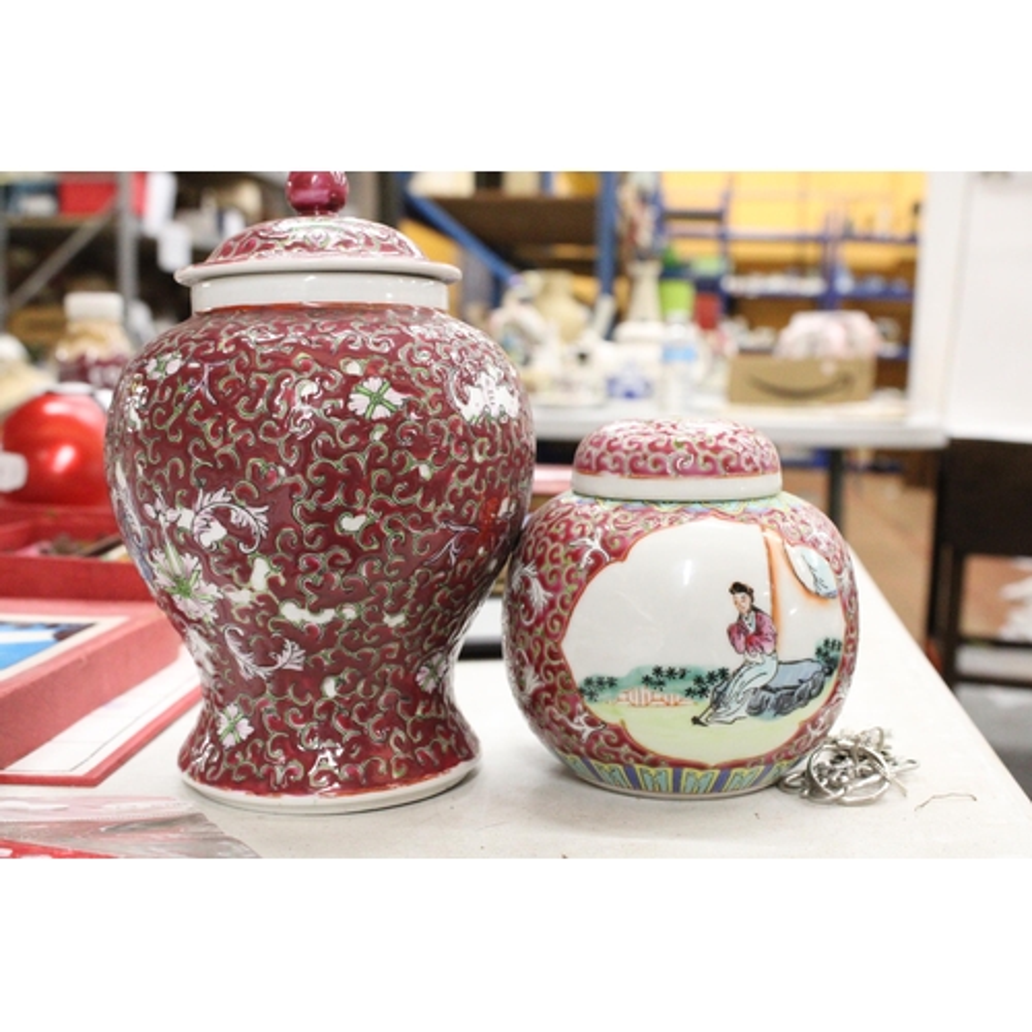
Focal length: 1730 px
Looking through the camera, the tall red porcelain urn seen at <323, 506> is about 29 inches away.
Along its longest axis, the urn lid seen at <316, 240> measures 5 inches.
The true length of the tall red porcelain urn seen at <323, 506>, not its pixel size, is 11 inches.
